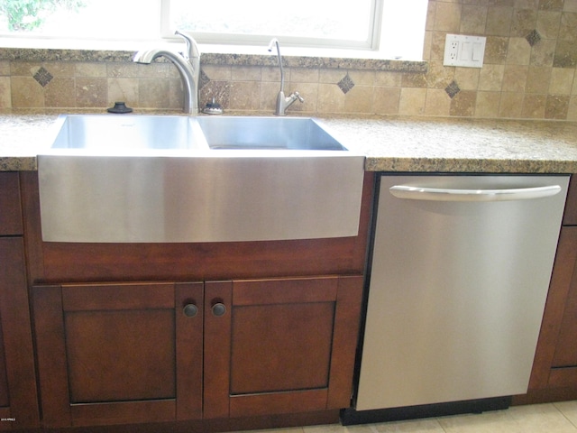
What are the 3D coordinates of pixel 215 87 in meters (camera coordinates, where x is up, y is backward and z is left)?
(0.44, -2.06, 0.24)

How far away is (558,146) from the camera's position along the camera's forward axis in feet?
5.96

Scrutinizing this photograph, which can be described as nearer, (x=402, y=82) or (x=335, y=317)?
(x=335, y=317)

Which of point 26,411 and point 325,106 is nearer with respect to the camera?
point 26,411

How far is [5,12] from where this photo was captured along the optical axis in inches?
80.8

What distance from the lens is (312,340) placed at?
167 cm

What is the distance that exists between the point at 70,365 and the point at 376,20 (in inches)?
64.0

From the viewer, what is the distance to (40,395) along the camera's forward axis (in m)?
1.58

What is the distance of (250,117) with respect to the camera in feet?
6.55

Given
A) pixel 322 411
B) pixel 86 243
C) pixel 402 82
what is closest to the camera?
pixel 86 243

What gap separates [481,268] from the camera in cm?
169

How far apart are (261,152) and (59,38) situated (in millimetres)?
1082

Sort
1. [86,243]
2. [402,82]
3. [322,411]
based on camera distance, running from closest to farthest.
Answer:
[86,243]
[322,411]
[402,82]

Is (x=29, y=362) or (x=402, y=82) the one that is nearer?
(x=29, y=362)

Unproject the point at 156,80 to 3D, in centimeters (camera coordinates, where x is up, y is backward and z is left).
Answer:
(45, -202, 44)

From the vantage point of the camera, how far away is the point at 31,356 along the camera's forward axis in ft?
5.05

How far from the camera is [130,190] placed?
1.40 meters

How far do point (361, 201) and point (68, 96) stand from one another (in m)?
1.04

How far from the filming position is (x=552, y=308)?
5.96ft

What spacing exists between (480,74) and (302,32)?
67 cm

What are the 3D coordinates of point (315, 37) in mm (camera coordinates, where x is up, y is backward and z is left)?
(673, -2299, -100)

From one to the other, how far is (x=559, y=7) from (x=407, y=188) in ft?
3.78

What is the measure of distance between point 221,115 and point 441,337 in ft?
3.17
